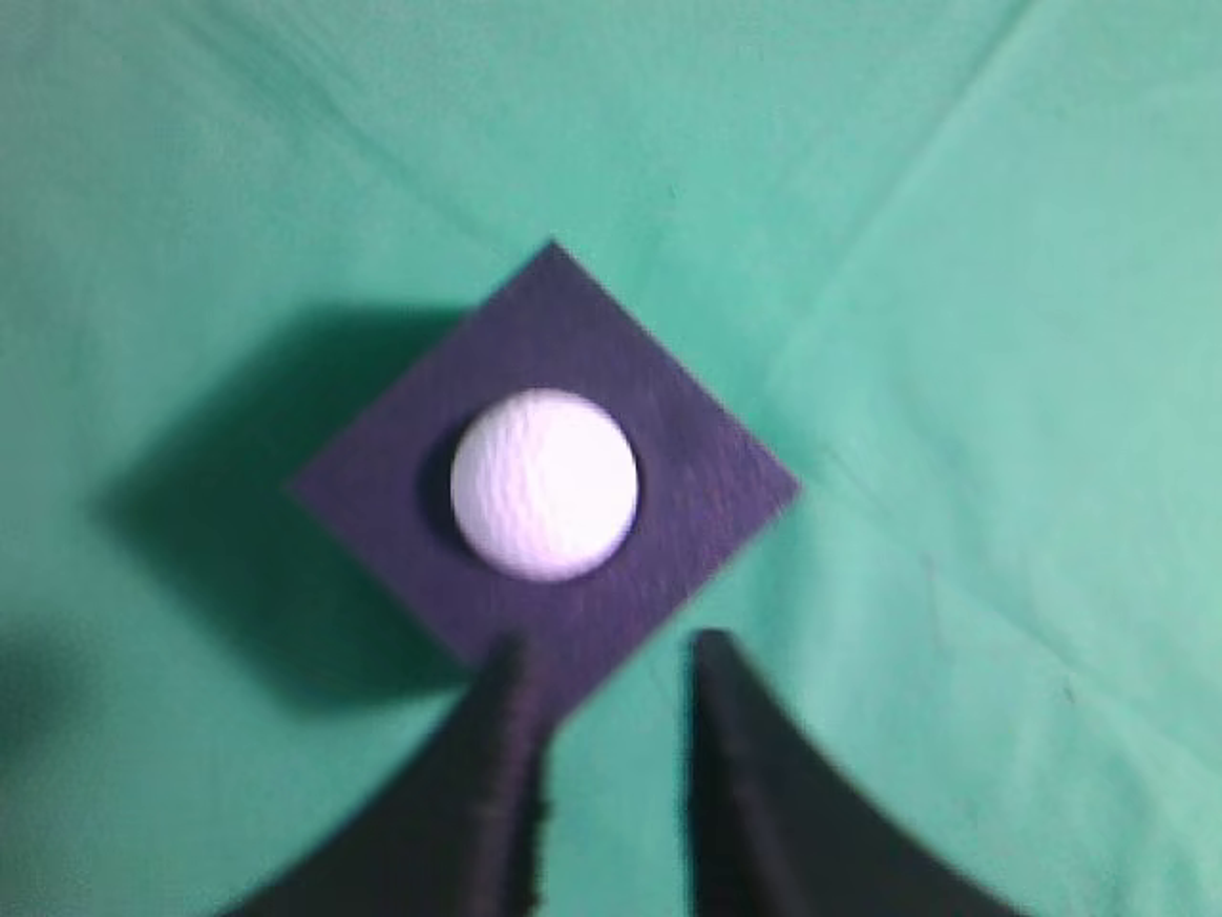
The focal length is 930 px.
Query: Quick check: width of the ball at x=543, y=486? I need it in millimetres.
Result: Best guess: 39 millimetres.
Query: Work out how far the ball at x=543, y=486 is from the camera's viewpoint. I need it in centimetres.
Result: That's 19.0 centimetres.
